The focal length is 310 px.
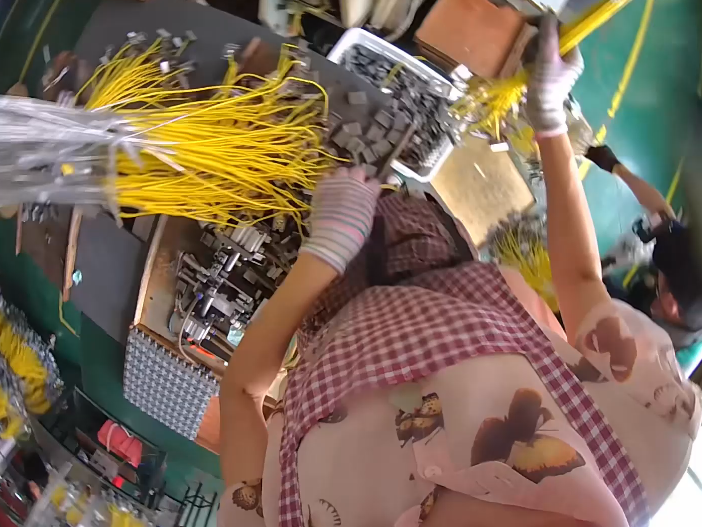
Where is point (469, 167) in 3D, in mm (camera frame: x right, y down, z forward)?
(544, -443, 1311)

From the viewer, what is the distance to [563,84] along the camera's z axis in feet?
0.784

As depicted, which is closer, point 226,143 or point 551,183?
point 551,183

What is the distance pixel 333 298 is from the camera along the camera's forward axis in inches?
17.48

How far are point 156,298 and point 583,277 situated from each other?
92.3cm

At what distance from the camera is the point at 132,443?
6.831 feet

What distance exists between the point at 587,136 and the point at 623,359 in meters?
1.747

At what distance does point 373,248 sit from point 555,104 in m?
0.307

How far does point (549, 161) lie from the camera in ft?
0.963

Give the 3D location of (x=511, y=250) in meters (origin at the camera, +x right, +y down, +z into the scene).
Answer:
(0.624, -0.048, 1.096)

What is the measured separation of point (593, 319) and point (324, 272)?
0.969 ft

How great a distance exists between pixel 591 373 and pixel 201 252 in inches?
29.06

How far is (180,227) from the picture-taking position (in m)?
0.691

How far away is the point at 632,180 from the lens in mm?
678

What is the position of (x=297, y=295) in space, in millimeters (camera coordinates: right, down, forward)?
(-64, 38, 368)

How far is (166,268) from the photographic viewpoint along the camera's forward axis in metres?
0.696

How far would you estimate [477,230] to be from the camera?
1468 mm

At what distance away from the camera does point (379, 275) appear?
42.5 cm

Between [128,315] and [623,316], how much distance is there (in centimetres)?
111.6
